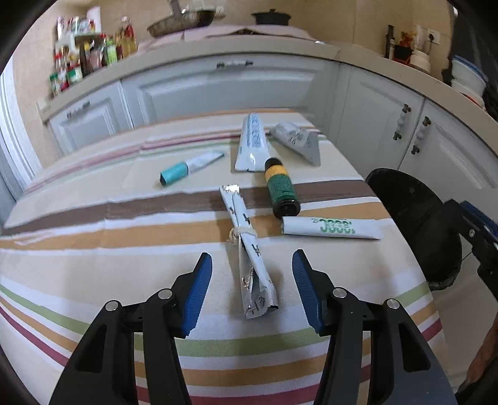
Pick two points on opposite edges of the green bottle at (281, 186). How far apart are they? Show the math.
Real size ~ 2.2 cm
Edges: (268, 190), (293, 184)
Size in pixels = sqrt((293 - 268)**2 + (190 - 184)**2) = 26 px
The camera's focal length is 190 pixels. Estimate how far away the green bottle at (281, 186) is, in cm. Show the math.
Distance = focal length * real size / size in pixels = 190 * 2.2 / 26 = 16.1 cm
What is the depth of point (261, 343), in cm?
9.7
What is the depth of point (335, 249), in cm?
14.1
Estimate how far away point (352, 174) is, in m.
0.21
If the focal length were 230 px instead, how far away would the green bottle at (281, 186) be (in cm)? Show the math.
Distance = focal length * real size / size in pixels = 230 * 2.2 / 26 = 19.5 cm
